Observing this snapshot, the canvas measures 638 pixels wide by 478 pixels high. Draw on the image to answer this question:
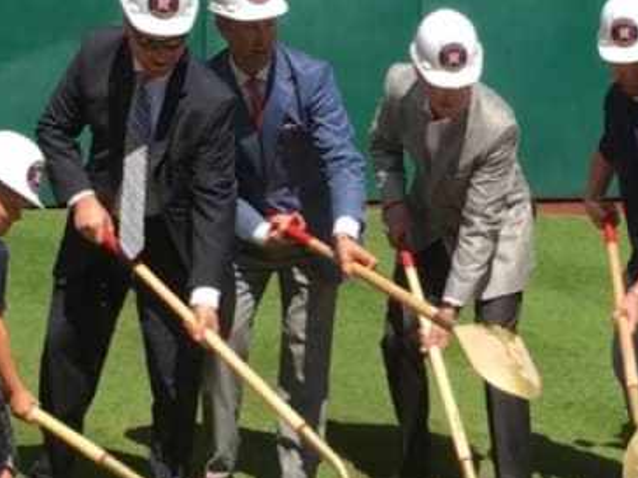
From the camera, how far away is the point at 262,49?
8120mm

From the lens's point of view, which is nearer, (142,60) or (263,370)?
(142,60)

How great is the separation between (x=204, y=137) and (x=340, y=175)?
2.94 ft

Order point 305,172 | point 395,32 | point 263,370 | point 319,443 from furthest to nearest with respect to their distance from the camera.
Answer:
point 395,32, point 263,370, point 305,172, point 319,443

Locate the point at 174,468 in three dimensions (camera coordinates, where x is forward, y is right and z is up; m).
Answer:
(7.75, -0.50, -0.80)

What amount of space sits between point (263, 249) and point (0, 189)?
1351mm

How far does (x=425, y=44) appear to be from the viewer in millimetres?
7821

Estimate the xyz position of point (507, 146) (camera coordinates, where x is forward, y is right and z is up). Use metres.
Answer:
(8.13, 0.70, 0.34)

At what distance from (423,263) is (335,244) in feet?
1.71

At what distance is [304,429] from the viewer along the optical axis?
7.12 m

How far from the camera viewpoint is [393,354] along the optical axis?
340 inches

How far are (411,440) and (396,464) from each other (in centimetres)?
35

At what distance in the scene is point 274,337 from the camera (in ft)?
37.0

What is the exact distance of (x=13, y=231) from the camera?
13.7m

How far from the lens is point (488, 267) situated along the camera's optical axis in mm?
8125

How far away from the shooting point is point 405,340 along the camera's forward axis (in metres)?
8.56

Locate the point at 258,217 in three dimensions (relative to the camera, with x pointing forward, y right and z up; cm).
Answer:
(820, -22, 8)

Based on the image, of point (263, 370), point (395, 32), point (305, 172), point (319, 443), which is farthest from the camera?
point (395, 32)

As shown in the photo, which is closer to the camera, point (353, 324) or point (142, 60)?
point (142, 60)

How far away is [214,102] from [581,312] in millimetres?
5096

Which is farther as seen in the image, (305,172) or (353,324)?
(353,324)

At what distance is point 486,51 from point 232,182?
29.1ft

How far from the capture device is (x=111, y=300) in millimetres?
8139
